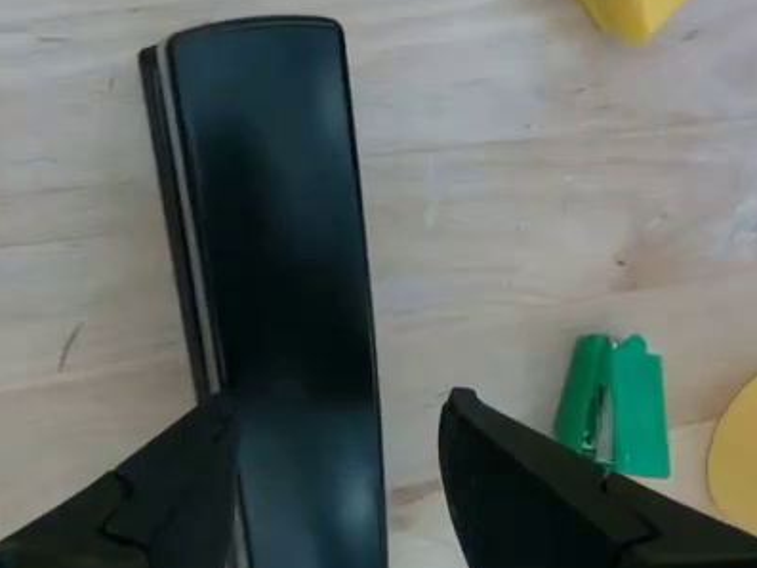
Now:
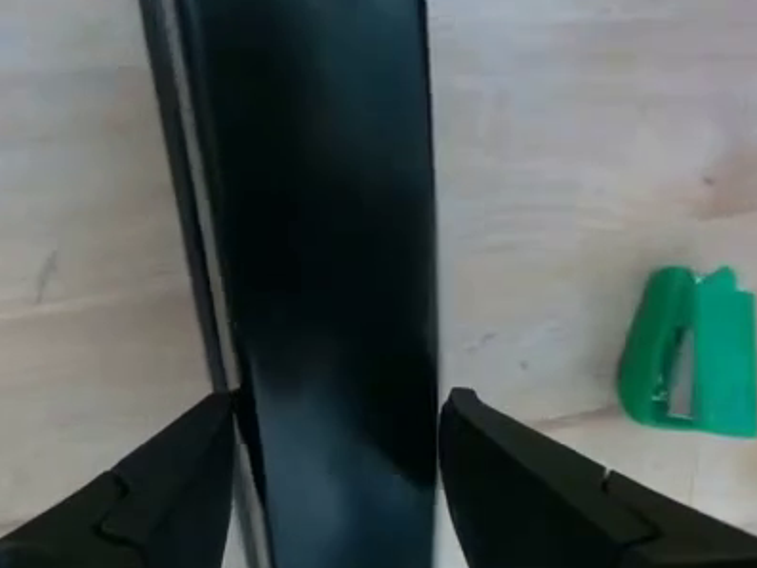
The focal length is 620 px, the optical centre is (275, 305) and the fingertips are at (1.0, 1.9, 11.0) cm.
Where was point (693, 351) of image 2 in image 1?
[612, 406]
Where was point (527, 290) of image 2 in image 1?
[475, 355]
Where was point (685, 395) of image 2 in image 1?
[608, 443]
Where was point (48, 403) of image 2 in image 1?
[64, 459]
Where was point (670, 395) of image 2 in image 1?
[596, 443]
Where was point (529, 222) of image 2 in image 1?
[474, 297]
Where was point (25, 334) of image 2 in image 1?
[48, 400]
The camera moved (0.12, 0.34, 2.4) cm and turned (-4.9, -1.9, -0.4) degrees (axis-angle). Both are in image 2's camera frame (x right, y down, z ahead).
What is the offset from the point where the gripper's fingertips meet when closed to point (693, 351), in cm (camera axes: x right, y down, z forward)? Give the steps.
Same point in image 1: (612, 406)
Lens distortion: small
With the camera's turn undone = (612, 406) rotated by (4.9, 1.9, 0.4) degrees = (635, 356)
Shift in x = 635 - 693 = -58 px
Pixels from centre = 635 - 275 = 360 px
Depth = (focal length * move right - pixels from centre * move ahead) / shift = (620 * 0.12 - 360 * 2.4) / (-58) = (74.4 - 864) / (-58) = -789.6 / (-58) = 13.6 cm
Right of the camera = (x - centre x) * depth / focal length = (693 - 275) * 13.6 / 620 = 9.2 cm
Down from the camera = (y - centre y) * depth / focal length = (351 - 305) * 13.6 / 620 = 1.0 cm
From the fingertips = (right, down, depth) - fingertips = (9.2, 1.0, 13.6) - (1.0, 1.9, 11.0) = (8.2, -0.9, 2.6) cm
Between the fingers? no
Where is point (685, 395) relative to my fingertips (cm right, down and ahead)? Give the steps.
Same point in image 1: (608, 443)
Lens distortion: small
With the camera's turn undone = (608, 443) rotated by (4.9, 1.9, 0.4) degrees = (629, 393)
Shift in x = 629 - 685 = -56 px
Pixels from centre = 629 - 275 = 354 px
Depth = (focal length * move right - pixels from centre * move ahead) / shift = (620 * 0.12 - 354 * 2.4) / (-56) = (74.4 - 849.6) / (-56) = -775.2 / (-56) = 13.8 cm
Right of the camera = (x - centre x) * depth / focal length = (685 - 275) * 13.8 / 620 = 9.1 cm
Down from the camera = (y - centre y) * depth / focal length = (395 - 305) * 13.8 / 620 = 2.0 cm
From the fingertips = (right, down, depth) - fingertips = (9.1, 2.0, 13.8) - (1.0, 1.9, 11.0) = (8.1, 0.1, 2.8) cm
Between the fingers? no
